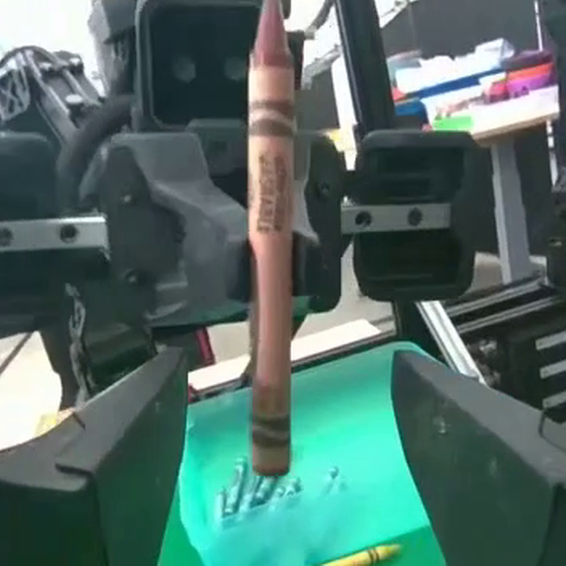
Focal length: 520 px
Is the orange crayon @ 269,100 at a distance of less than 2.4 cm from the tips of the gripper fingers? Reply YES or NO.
NO
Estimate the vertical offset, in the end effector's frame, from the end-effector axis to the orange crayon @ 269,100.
5.4 cm up
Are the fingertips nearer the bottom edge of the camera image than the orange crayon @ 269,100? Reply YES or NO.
YES
